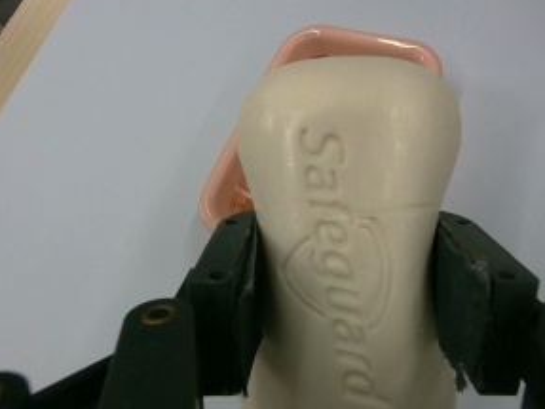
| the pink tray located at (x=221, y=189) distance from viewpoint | 198 mm |
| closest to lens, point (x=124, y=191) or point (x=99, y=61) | Point (x=124, y=191) |
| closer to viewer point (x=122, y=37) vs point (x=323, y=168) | Point (x=323, y=168) |
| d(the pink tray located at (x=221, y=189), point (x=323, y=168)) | 123 mm |
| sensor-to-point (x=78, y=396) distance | 65 mm |
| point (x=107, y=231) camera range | 252 mm |
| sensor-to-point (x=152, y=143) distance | 269 mm |
